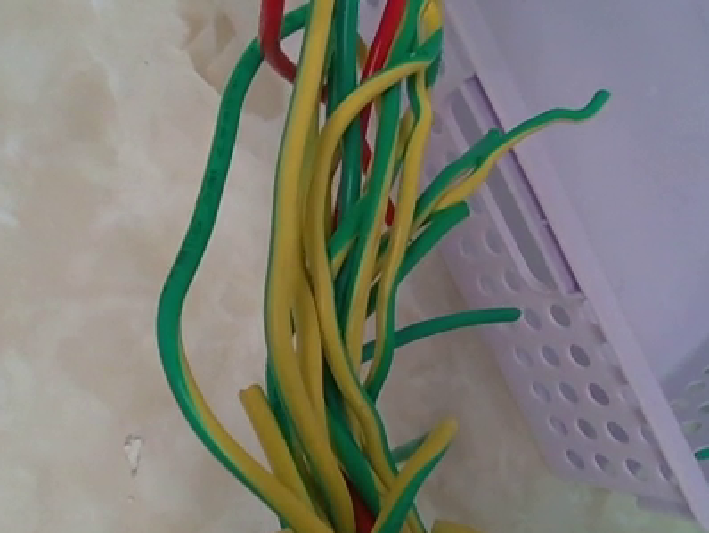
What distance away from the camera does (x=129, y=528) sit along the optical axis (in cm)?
20.6

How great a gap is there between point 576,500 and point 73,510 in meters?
0.19

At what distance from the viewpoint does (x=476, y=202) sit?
9.09 inches

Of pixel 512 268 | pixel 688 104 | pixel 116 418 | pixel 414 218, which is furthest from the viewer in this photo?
pixel 688 104

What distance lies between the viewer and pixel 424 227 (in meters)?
0.12

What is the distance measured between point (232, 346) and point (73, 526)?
7.0 cm

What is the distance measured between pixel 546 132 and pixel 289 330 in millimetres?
247

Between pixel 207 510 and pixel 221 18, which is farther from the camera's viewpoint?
pixel 221 18

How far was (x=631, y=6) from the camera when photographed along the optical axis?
1.125 feet

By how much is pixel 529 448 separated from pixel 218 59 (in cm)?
18.8

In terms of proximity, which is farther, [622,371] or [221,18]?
[221,18]

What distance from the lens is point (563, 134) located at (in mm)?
309

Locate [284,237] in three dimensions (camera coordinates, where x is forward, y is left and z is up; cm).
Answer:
(8.5, 0.8, 0.3)

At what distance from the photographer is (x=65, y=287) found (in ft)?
0.69

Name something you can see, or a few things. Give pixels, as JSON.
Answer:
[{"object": "cables", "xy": [339, 225]}]

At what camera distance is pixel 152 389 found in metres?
0.22

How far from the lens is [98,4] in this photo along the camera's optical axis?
0.749 feet

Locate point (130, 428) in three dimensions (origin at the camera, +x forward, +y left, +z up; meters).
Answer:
(0.211, 0.067, -0.049)
